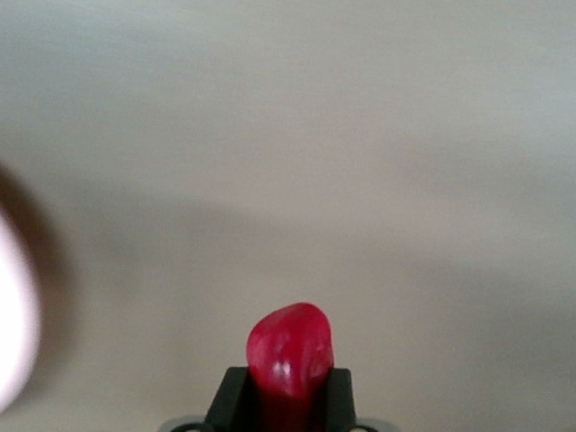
Estimate depth: the red chili pepper @ (286, 358). [inches]
Close to 5 inches.
Is the separation between the spot at (138, 65) and the camera under 5 inches? (yes/no)
no
distance camera the spot at (566, 125)
[inches]
10 inches or so.
In this photo, does the spot at (538, 279) lie less than 20 inches from the point the shot was taken from? (yes/no)
yes
Say whether the spot at (206, 359) is located less than 6 inches from the camera that shot this. (yes/no)
no
Between the red chili pepper @ (286, 358) and the spot at (138, 65), how far is it (inches)?
Approximately 8 inches.
